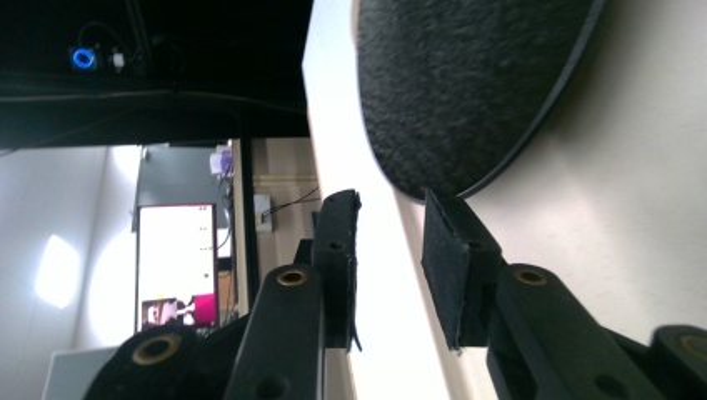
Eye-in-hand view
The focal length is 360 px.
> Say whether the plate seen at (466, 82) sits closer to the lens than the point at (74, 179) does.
Yes.
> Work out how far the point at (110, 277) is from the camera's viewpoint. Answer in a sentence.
It's 299.8 cm away.
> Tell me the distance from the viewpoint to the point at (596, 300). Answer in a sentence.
It's 13.0 cm away.
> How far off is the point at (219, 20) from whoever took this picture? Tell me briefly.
About 126.8 cm from the camera.
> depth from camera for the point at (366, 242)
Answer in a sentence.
It's roughly 35.0 cm from the lens.
